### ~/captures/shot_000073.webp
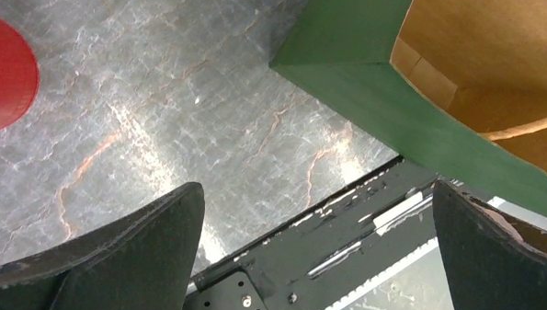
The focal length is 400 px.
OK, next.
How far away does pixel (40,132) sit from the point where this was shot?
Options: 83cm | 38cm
38cm
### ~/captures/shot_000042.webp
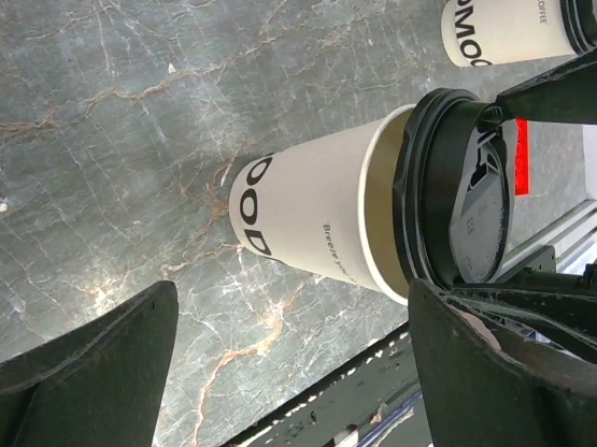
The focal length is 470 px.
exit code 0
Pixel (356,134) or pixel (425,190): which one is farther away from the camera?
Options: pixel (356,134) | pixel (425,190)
pixel (356,134)
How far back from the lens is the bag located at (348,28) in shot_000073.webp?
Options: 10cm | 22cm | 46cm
22cm
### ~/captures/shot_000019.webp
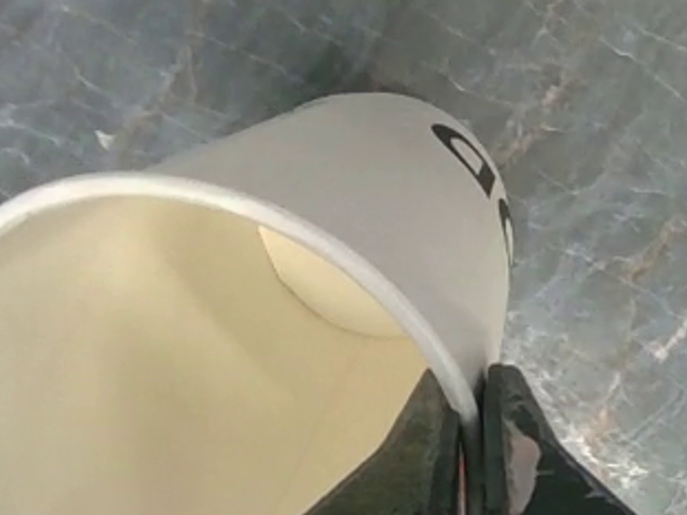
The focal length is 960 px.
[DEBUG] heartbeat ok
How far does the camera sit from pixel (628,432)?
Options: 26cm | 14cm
26cm
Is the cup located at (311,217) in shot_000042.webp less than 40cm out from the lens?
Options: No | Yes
Yes
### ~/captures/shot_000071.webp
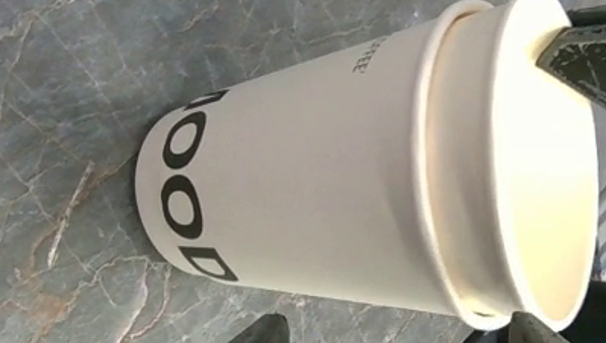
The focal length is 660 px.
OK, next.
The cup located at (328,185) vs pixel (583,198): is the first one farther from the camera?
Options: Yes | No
No
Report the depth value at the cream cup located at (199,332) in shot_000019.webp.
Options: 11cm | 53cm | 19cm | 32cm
19cm
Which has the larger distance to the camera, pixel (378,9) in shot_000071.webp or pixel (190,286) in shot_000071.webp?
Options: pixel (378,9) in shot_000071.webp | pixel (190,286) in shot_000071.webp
pixel (378,9) in shot_000071.webp
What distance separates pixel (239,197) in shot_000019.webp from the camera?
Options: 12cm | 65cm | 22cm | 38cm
12cm
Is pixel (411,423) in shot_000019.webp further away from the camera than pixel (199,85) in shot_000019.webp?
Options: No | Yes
No
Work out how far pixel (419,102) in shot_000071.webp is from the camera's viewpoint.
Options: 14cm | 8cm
14cm
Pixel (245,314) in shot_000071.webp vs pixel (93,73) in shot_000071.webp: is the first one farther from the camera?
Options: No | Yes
Yes
